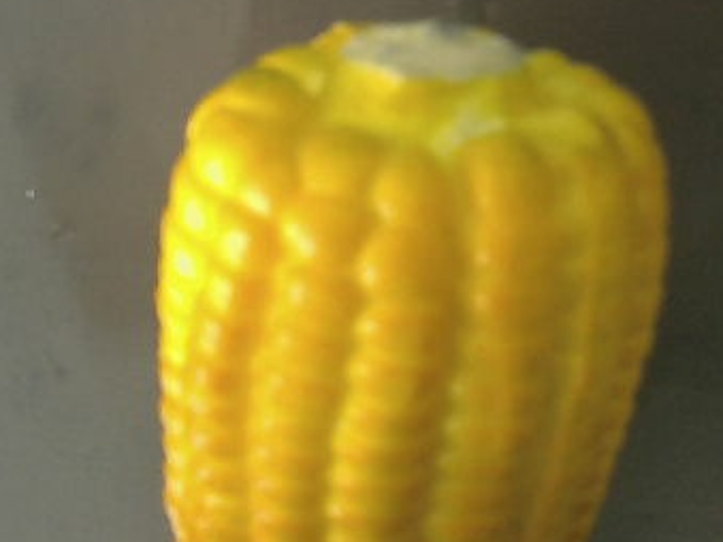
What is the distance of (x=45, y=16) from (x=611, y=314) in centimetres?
7.7

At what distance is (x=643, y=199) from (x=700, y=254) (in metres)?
0.056

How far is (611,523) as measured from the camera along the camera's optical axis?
0.581 feet

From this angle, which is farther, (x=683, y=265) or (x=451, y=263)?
(x=683, y=265)

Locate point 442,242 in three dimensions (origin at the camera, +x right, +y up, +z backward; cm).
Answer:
(0.7, 0.3, -9.1)

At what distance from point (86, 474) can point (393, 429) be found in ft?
0.271

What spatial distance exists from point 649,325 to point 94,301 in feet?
0.257

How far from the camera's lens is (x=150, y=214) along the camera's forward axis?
0.450ft

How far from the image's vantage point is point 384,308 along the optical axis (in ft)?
0.299

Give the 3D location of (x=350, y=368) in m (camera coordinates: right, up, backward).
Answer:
(-0.001, -0.009, -0.094)

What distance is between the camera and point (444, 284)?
9.1cm

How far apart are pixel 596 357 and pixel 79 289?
0.077 metres

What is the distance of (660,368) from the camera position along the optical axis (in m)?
0.160

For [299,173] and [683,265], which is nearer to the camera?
[299,173]

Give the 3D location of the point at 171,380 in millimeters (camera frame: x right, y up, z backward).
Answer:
(-20, -12, -105)

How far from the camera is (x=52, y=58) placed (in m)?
0.124

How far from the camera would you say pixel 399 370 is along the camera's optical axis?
93 mm

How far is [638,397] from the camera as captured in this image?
0.163m

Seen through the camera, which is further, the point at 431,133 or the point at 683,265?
the point at 683,265

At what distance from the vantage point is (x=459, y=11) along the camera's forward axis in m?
0.127

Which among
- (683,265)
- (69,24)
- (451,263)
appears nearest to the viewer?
(451,263)

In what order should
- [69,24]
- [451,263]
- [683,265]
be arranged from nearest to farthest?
[451,263]
[69,24]
[683,265]
